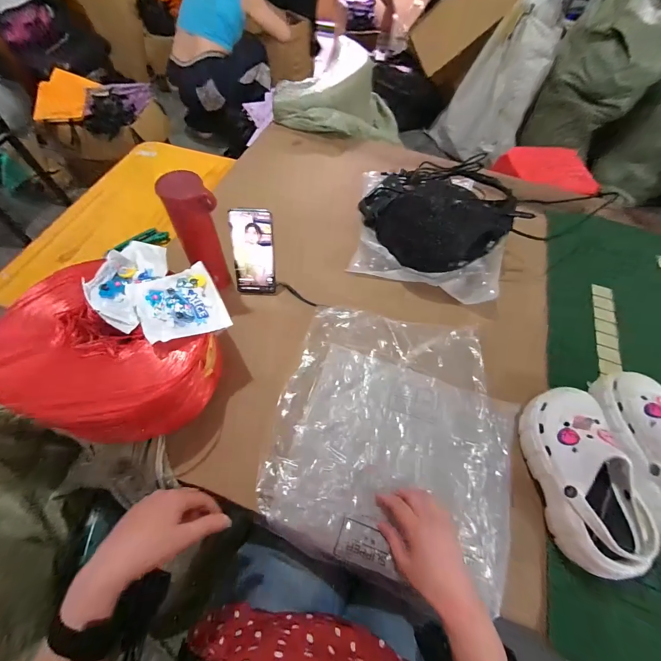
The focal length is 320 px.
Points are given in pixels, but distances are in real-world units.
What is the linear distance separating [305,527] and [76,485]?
1.923 feet

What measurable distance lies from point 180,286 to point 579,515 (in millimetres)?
621

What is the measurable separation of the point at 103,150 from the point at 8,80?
65.2 centimetres

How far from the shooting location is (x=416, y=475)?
491 millimetres

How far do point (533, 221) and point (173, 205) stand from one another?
2.770 ft

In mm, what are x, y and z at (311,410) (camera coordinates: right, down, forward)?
(-33, 132, 527)

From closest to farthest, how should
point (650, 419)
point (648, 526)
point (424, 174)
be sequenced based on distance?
point (648, 526) → point (650, 419) → point (424, 174)

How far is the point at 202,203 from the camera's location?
0.488 meters

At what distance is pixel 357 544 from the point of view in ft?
1.454

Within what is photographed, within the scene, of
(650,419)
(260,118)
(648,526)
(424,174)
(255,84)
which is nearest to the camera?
(648,526)

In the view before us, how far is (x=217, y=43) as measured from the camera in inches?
69.07

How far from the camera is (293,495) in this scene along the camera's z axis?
0.466 m

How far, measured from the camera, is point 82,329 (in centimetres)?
45.5

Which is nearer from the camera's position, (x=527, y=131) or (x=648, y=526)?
(x=648, y=526)

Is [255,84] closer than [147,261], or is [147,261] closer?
[147,261]

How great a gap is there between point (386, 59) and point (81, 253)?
2478mm

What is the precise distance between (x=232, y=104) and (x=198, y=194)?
190.5 centimetres

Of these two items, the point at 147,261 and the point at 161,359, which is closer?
the point at 161,359

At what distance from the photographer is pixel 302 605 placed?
525 mm

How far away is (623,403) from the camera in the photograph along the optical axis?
19.60 inches

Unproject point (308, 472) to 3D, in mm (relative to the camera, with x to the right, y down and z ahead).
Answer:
(-34, 216, 481)

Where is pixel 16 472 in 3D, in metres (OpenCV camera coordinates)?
(-0.600, 0.272, 0.590)

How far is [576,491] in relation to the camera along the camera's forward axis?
41.7cm
